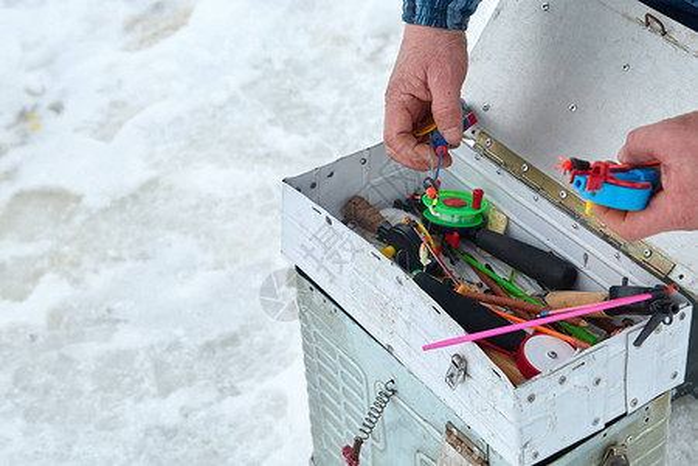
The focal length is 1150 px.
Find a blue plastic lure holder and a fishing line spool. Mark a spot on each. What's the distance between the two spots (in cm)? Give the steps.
Blue plastic lure holder: at (621, 191), depth ≈ 96.6 cm
Fishing line spool: at (542, 354), depth ≈ 103.1 cm
Gap across the image ≈ 15.4 cm
Depth gap = 103.1 − 96.6 = 6.5 cm
Total distance = √(gap across the image² + depth gap²) = √(15.4² + 6.5²) = 16.7 cm
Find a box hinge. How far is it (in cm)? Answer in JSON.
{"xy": [570, 204], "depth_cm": 119.6}
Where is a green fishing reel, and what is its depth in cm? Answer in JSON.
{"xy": [455, 208], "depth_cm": 123.1}
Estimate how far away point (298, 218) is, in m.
1.193
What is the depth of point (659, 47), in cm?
113.0
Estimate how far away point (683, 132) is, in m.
0.938
